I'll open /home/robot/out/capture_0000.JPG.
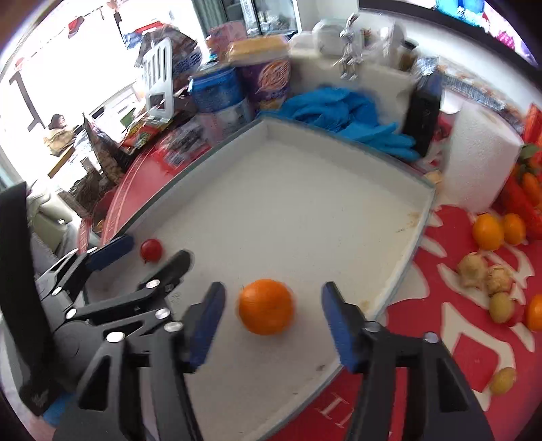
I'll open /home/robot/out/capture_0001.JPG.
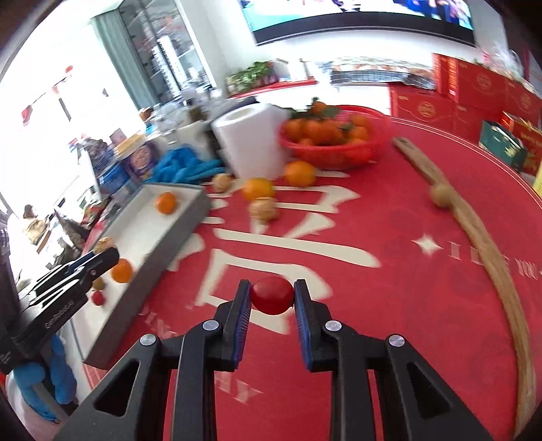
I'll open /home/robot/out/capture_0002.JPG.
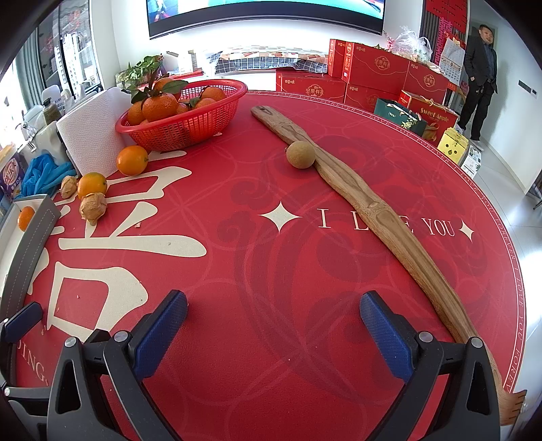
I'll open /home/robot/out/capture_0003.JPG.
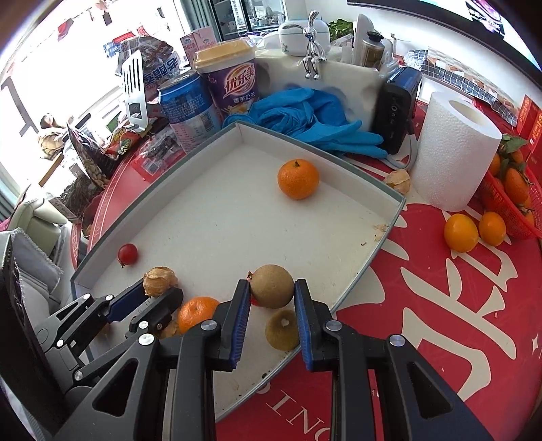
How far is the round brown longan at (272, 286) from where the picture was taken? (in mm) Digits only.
107
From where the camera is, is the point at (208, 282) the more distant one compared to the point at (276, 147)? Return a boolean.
false
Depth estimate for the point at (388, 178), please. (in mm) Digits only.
170
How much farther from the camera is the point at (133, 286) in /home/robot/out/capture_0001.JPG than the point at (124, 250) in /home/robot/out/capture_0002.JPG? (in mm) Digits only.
61
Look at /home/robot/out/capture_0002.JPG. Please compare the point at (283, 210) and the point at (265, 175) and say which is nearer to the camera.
point at (283, 210)
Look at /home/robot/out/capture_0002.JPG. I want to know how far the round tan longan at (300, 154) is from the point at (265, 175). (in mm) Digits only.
35
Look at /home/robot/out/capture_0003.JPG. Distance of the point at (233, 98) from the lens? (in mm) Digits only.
220
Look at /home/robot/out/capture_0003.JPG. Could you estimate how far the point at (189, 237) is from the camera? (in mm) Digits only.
187
